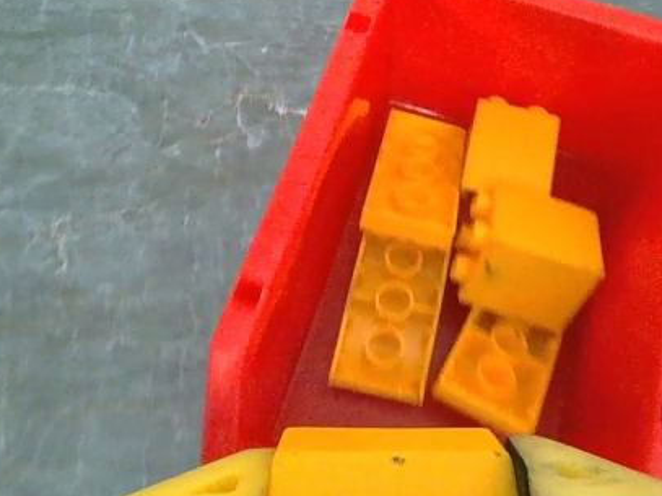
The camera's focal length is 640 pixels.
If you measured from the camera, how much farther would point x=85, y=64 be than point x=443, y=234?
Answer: 7.3 cm
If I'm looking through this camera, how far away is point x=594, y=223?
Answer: 21.2 cm
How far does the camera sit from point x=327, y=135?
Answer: 18.1 cm
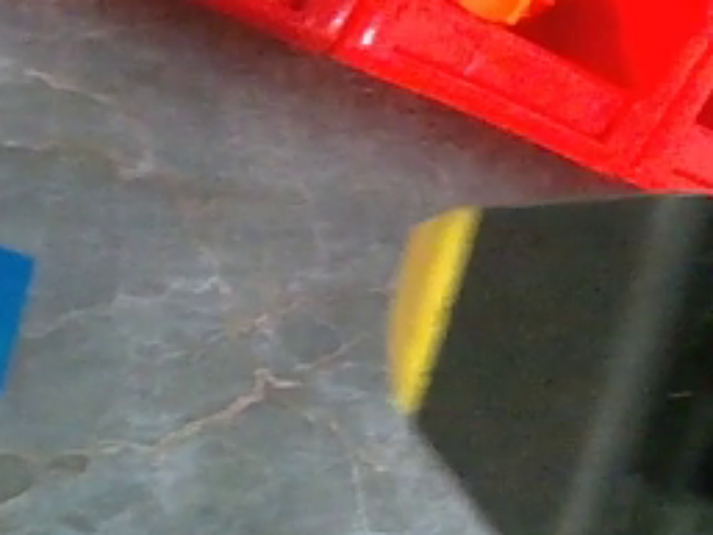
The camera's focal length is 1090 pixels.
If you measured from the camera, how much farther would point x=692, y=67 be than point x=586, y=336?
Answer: 20.7 cm
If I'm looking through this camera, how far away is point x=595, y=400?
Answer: 14.8 cm
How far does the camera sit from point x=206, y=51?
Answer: 32.3 cm
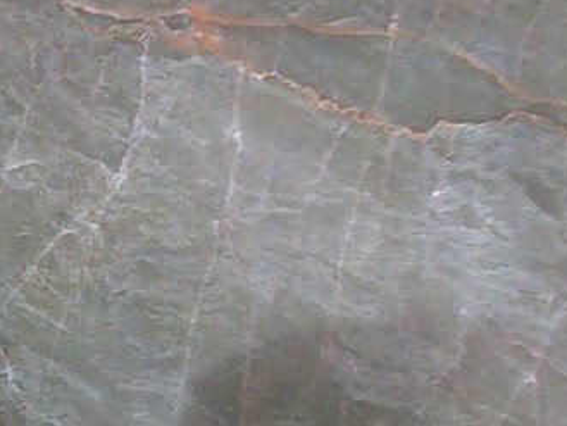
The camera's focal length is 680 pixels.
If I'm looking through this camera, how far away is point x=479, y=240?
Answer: 11.3 cm
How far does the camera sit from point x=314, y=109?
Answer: 12.2 cm
